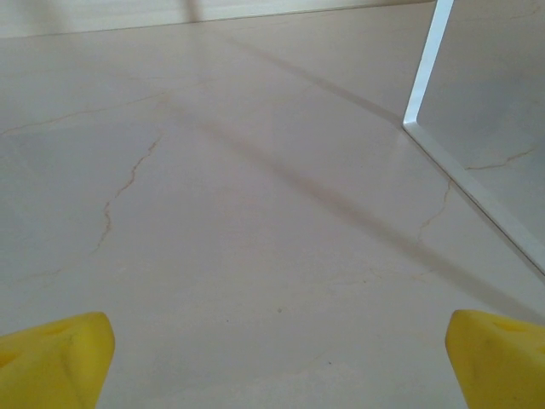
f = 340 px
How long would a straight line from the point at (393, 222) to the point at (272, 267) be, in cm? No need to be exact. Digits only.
8

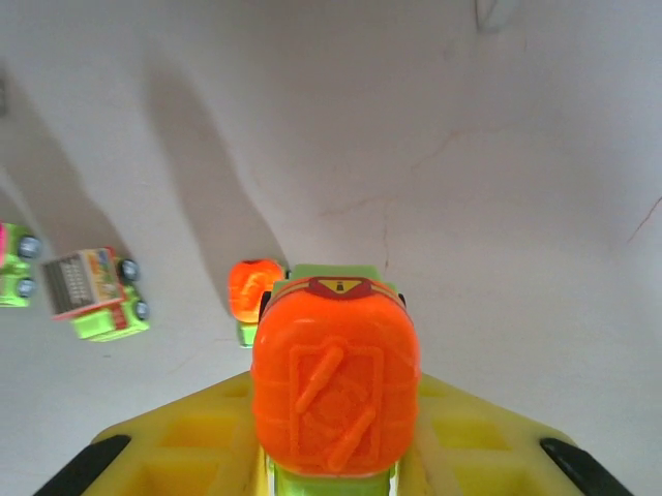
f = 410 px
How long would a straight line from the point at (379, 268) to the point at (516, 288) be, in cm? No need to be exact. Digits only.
7

